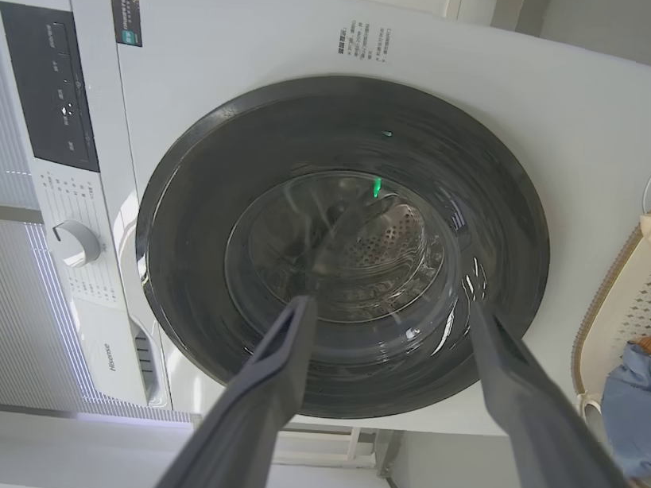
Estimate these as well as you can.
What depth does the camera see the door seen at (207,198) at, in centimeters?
39 centimeters.
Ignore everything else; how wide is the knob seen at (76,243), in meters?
0.05 meters.
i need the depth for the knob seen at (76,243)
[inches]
17 inches.
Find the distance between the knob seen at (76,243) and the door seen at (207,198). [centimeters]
18 centimeters.
